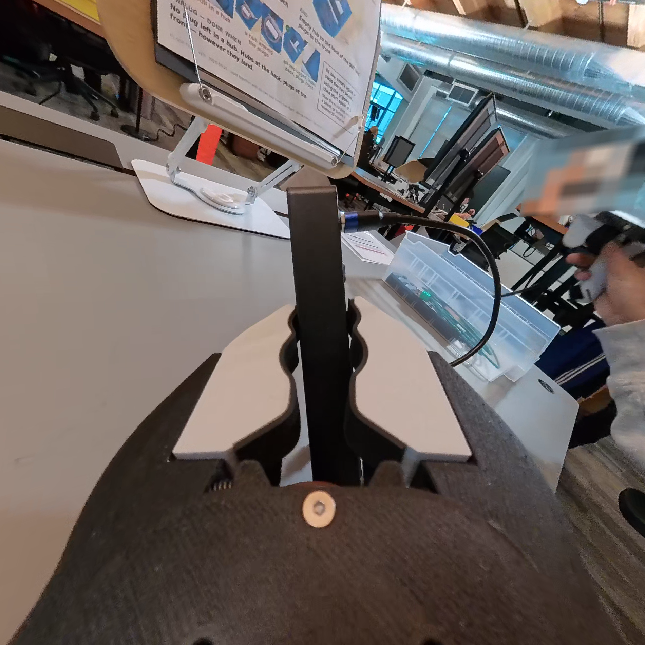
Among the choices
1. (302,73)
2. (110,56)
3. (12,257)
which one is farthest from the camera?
(110,56)

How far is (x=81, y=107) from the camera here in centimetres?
244.3

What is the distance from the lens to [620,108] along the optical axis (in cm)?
359.0

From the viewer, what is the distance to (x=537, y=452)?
34.1 cm

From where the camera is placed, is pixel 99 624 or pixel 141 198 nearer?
pixel 99 624

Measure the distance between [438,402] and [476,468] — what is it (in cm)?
1.8

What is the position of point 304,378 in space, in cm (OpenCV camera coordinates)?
(-0.8, 2.4, 11.7)

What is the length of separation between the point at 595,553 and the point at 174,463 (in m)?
2.184

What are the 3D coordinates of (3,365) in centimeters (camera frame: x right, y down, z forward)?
(-17.2, 2.3, 14.8)

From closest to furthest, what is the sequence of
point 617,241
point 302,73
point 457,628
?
point 457,628 → point 302,73 → point 617,241

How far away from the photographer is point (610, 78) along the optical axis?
328.3 cm

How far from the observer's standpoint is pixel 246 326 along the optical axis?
26.1cm

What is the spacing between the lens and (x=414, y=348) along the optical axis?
0.313ft

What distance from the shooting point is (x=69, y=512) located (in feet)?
0.392

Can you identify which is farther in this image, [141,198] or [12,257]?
[141,198]

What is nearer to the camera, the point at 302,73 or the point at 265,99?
the point at 265,99

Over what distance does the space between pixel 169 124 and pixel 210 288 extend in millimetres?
4418

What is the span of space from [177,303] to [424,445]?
0.238 meters

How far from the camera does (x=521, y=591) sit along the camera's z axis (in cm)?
4.1

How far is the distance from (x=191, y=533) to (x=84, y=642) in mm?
15

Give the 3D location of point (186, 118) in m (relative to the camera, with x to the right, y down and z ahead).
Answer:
(-2.015, -3.028, 4.077)

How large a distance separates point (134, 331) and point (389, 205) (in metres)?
2.837

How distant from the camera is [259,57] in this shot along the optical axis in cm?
29.6
